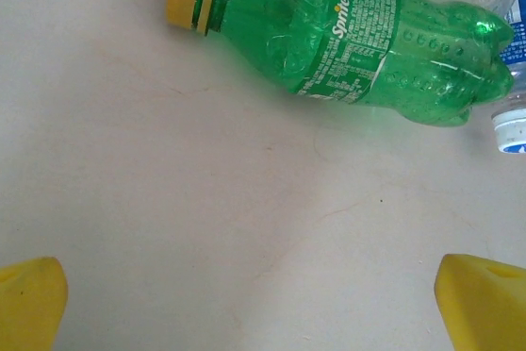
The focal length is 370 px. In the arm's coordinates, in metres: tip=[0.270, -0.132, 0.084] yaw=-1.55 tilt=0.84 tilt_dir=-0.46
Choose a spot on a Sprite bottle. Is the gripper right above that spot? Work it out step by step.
Sprite bottle: at (356, 39)
Where the gripper would land: (175, 263)
Error right in the picture ≈ 0.056 m
Error up in the picture ≈ 0.086 m
Picture right, in the arm's axes = (cos(yaw), sin(yaw)) = (cos(-1.55), sin(-1.55)) = (0.021, -1.000)
Picture up, in the arm's axes = (-sin(yaw), cos(yaw)) = (1.000, 0.021)
Move = error right × picture right + error up × picture up = 0.056 × (0.021, -1.000) + 0.086 × (1.000, 0.021) = (0.087, -0.054) m
Goal = tip + move = (0.270, -0.132) + (0.087, -0.054) = (0.357, -0.186) m
Length of the move = √(0.087² + (-0.054)²) = 0.102 m
Lined up (within 0.02 m)? 0.102 ≥ 0.02, so no
